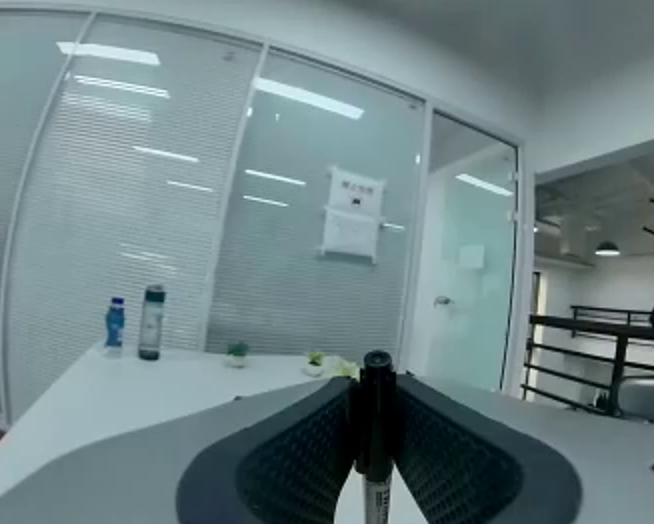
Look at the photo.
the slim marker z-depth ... 0.103m
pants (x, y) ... pants not visible
